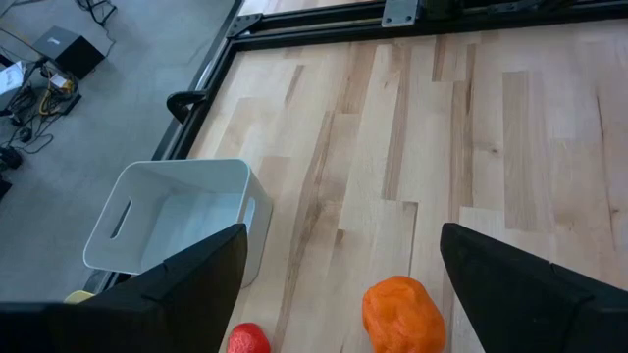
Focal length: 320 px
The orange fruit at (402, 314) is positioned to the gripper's right.
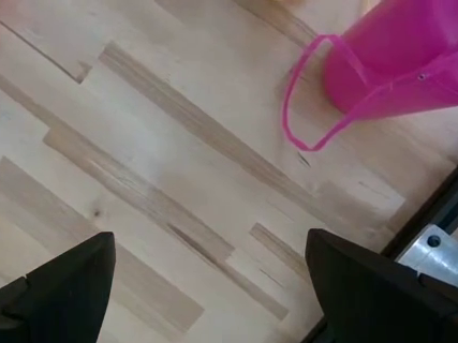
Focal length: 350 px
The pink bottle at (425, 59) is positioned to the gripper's right.
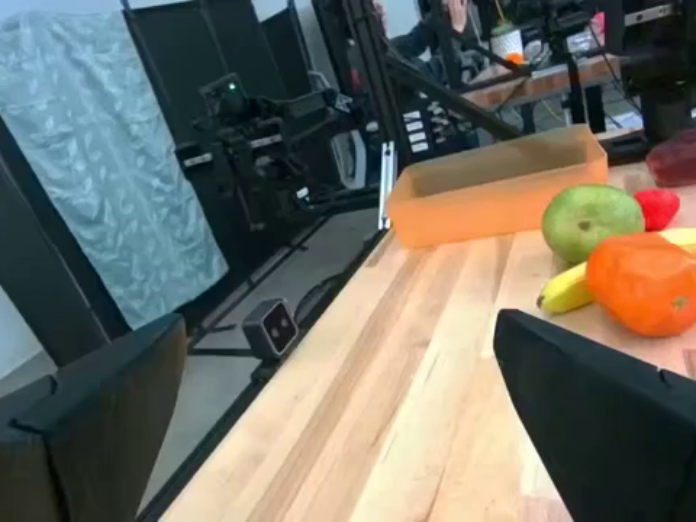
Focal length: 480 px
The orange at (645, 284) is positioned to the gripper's right.
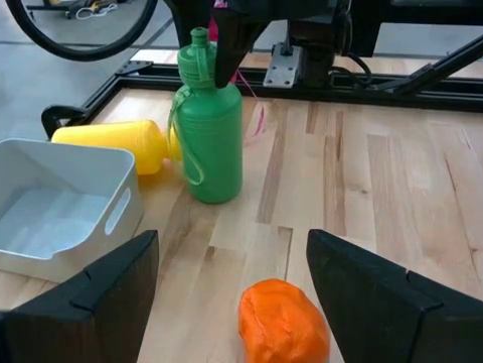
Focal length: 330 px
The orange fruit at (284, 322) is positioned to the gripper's right.
